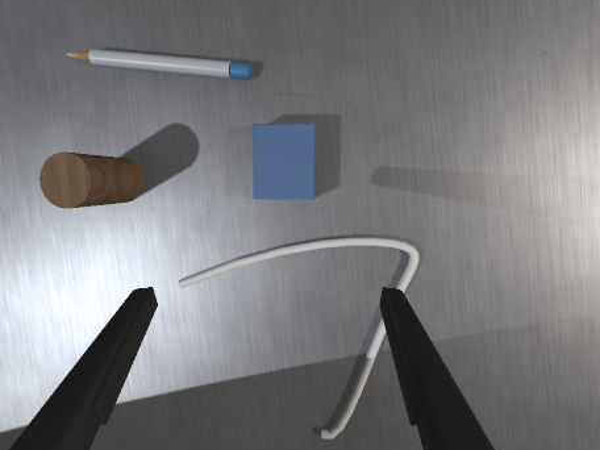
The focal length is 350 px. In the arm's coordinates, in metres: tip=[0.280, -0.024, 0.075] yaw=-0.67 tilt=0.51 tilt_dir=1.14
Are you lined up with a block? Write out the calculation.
Block: at (284, 161)
Going straight down, the gripper lands at: (299, 246)
Error right in the picture ≈ -0.006 m
Error up in the picture ≈ 0.051 m
Picture right, in the arm's axes = (cos(yaw), sin(yaw)) = (cos(-0.67), sin(-0.67)) = (0.784, -0.621)
Picture up, in the arm's axes = (-sin(yaw), cos(yaw)) = (0.621, 0.784)
Move = error right × picture right + error up × picture up = -0.006 × (0.784, -0.621) + 0.051 × (0.621, 0.784) = (0.027, 0.044) m
New position = tip + move = (0.280, -0.024) + (0.027, 0.044) = (0.307, 0.020) m
Distance to move = √(0.027² + 0.044²) = 0.052 m
Lined up (within 0.02 m)? 0.052 ≥ 0.02, so no
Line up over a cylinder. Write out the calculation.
Cylinder: at (90, 180)
Going straight down, the gripper lands at: (299, 246)
Error right in the picture ≈ -0.104 m
Error up in the picture ≈ 0.040 m
Picture right, in the arm's axes = (cos(yaw), sin(yaw)) = (cos(-0.67), sin(-0.67)) = (0.784, -0.621)
Picture up, in the arm's axes = (-sin(yaw), cos(yaw)) = (0.621, 0.784)
Move = error right × picture right + error up × picture up = -0.104 × (0.784, -0.621) + 0.040 × (0.621, 0.784) = (-0.057, 0.096) m
New position = tip + move = (0.280, -0.024) + (-0.057, 0.096) = (0.223, 0.072) m
Distance to move = √((-0.057)² + 0.096²) = 0.112 m
Lined up already (within 0.02 m)? 0.112 ≥ 0.02, so no
